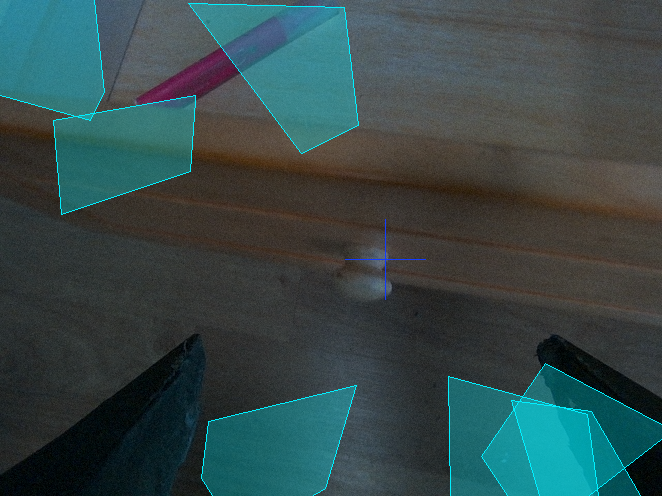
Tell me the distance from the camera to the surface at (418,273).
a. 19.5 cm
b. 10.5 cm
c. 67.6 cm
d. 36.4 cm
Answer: a
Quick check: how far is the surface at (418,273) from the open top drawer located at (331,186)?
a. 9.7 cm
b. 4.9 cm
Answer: a
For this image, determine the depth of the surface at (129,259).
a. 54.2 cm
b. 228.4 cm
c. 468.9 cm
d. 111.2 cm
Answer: a
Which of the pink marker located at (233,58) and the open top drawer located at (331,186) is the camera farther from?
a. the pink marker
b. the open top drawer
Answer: a
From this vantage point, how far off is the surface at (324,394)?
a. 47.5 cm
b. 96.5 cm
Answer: a
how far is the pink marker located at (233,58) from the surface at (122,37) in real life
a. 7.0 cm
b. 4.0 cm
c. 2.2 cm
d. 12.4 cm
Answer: a
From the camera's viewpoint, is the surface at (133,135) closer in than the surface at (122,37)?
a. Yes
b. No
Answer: a
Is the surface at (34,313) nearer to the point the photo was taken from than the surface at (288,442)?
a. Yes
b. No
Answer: b
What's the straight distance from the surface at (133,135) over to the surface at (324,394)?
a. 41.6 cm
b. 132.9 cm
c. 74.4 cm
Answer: a
